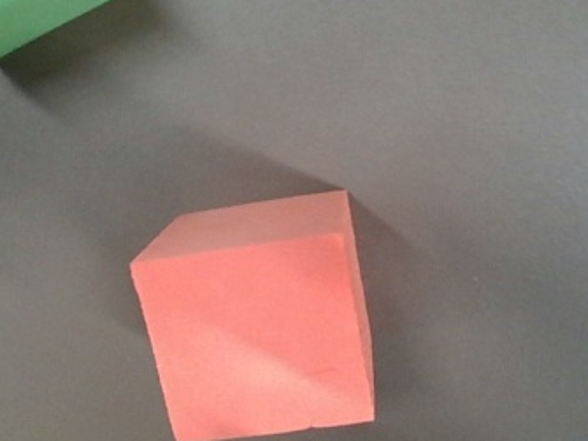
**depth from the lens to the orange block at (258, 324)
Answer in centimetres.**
19.3 centimetres

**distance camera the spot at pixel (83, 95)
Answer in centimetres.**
24.4 centimetres

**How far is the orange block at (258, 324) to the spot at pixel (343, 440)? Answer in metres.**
0.100 metres

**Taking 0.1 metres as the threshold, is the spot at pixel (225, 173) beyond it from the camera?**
yes

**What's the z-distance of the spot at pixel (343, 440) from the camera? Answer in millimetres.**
268 millimetres

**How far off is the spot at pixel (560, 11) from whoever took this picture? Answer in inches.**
8.7 inches

